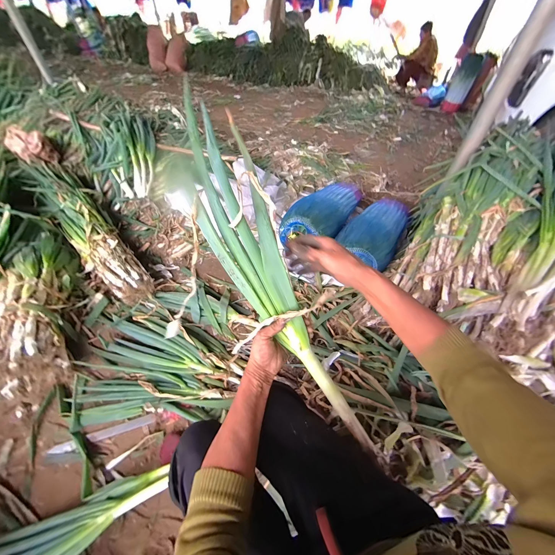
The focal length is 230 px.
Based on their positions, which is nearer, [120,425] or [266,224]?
[266,224]

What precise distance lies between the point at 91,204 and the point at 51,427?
92.0cm

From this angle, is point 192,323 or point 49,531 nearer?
point 49,531

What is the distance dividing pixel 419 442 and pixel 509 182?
0.914m

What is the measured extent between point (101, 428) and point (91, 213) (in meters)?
0.902

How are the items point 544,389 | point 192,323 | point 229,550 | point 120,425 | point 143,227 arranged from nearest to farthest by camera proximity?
point 229,550
point 544,389
point 120,425
point 192,323
point 143,227

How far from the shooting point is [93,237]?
42.36 inches

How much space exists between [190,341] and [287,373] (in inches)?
15.79

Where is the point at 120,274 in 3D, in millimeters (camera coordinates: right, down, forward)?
(-706, -15, 1056)

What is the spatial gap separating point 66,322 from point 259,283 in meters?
0.998

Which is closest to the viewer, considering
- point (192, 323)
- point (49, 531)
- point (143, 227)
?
point (49, 531)

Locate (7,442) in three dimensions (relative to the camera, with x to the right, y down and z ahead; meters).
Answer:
(-0.852, 0.522, 0.741)

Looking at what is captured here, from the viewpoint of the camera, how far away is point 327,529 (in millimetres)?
351

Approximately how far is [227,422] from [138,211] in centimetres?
126.6

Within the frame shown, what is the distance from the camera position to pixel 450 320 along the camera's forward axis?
0.786 metres

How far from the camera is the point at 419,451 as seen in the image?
61.6 centimetres

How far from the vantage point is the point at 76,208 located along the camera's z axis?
3.574 ft

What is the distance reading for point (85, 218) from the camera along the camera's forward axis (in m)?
1.080

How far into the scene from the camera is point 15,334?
0.801m

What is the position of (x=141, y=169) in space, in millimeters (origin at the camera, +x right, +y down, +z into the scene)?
(-759, -603, 1314)

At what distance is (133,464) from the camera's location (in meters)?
0.730

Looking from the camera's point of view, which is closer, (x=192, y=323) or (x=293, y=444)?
(x=293, y=444)

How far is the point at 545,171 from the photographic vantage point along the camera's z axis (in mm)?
857
